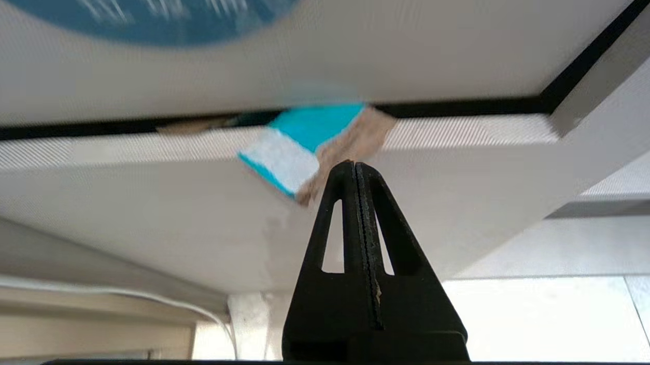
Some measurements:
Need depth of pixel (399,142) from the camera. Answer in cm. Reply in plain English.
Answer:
Depth: 15.0 centimeters.
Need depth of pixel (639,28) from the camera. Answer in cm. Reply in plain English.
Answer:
Depth: 11.1 centimeters.
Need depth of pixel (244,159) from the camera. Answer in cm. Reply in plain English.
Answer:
Depth: 15.8 centimeters.
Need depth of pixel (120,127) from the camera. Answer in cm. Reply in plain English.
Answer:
Depth: 16.4 centimeters.
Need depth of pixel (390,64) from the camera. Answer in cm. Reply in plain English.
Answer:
Depth: 12.6 centimeters.
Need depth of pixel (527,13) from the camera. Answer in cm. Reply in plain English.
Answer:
Depth: 10.9 centimeters.
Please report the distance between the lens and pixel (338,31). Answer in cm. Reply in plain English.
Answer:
It's roughly 11.2 centimeters from the lens.
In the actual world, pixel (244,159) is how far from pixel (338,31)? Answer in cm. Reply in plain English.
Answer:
About 7.4 centimeters, straight-line.
